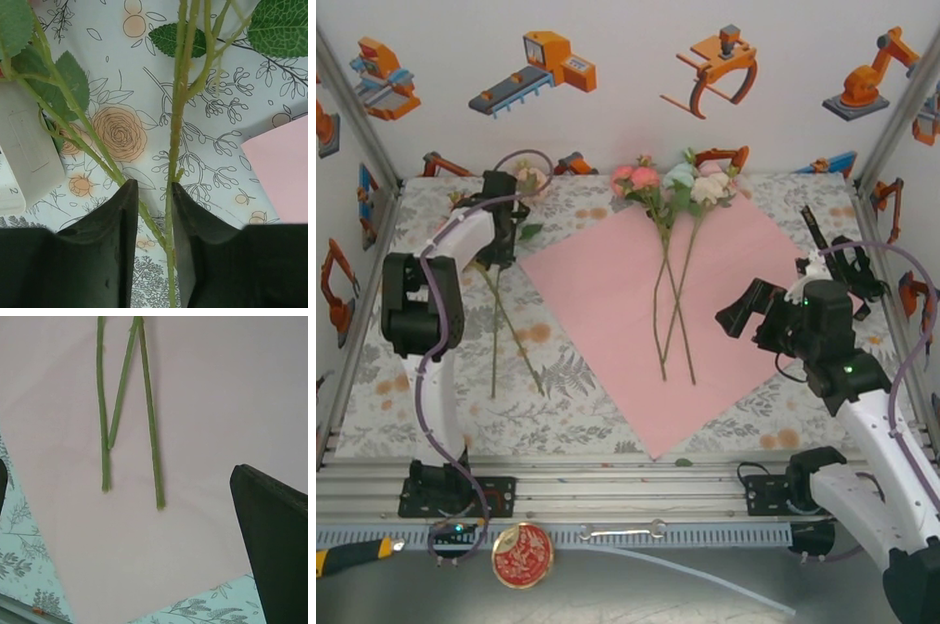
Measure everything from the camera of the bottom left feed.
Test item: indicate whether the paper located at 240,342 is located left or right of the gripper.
right
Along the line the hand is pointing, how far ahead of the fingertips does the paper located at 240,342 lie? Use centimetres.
15.3 centimetres
